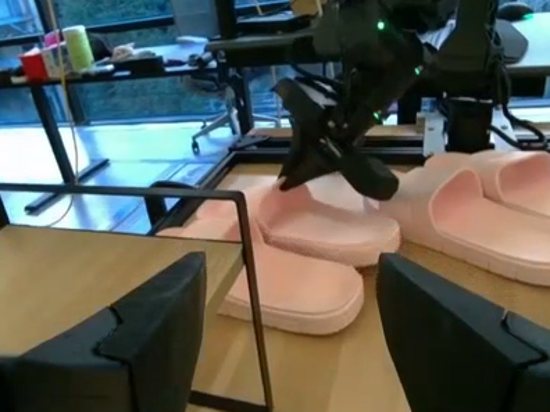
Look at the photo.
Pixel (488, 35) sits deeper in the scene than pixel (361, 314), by 5.8 inches.
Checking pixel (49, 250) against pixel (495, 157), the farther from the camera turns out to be pixel (495, 157).
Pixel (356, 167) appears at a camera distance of 18.3 inches.
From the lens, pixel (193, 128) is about 139.0 inches away.
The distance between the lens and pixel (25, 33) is 141.2 inches.
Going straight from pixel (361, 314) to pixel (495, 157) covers 10.1 inches.
